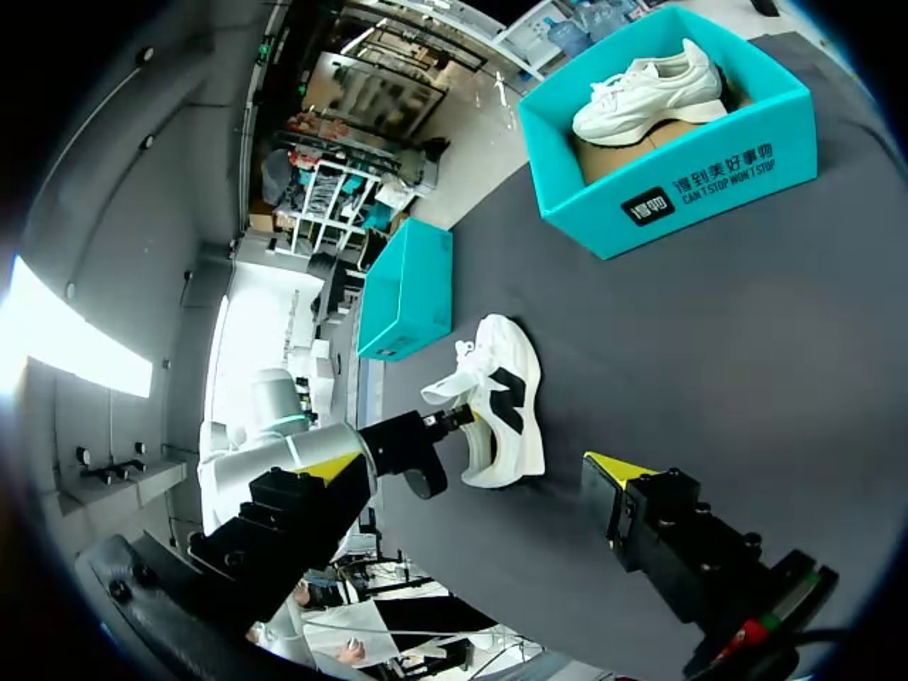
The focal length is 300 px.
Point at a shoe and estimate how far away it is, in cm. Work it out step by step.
Position in the image: (497, 379)
Edges: (464, 343), (526, 475)
Size in pixels = √((526 − 464)² + (475 − 343)²) = 146 px
Physical size ≈ 23.4 cm
Distance = focal length × physical size ÷ size in pixels = 300 × 23.4 ÷ 146 = 48.1 cm
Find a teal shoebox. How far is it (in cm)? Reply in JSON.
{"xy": [619, 199], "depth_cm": 26.8}
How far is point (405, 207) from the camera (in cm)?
364.1
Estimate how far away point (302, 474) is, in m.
0.076
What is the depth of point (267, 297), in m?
3.930
